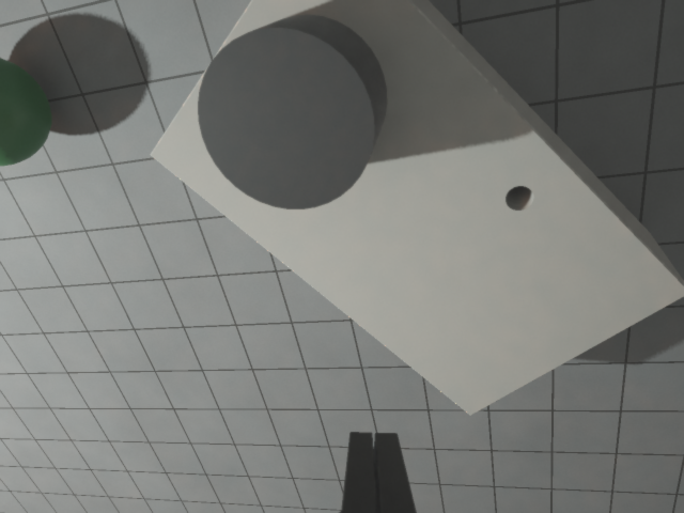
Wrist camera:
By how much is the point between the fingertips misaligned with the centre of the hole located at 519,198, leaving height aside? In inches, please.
2.3 inches.

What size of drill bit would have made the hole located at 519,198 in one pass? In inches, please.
0.3 inches.

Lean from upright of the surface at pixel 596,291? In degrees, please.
90°.

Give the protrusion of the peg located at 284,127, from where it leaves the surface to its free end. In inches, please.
1.1 inches.

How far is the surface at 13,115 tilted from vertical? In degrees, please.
26°.

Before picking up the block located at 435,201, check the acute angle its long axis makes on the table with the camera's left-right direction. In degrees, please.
41°.

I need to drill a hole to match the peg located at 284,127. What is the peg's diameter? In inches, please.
1.8 inches.

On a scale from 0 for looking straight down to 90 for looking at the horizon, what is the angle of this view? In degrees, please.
33°.

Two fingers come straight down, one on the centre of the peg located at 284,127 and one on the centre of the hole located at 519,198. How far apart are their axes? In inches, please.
2.8 inches.

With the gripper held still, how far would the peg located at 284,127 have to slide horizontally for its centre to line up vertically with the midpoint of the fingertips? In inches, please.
3.1 inches.

